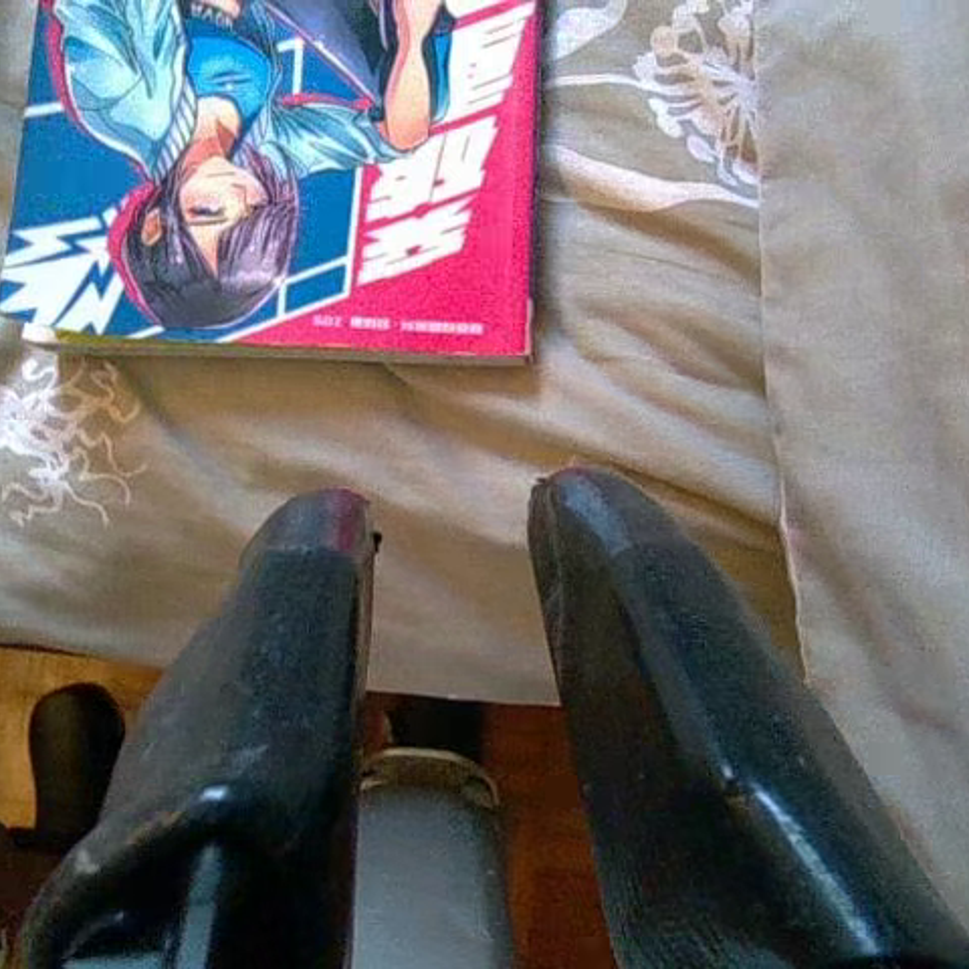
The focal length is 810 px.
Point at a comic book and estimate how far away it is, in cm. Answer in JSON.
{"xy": [289, 170], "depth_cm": 23.4}
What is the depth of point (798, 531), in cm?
19.0
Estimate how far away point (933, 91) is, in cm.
17.0
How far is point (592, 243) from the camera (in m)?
0.23
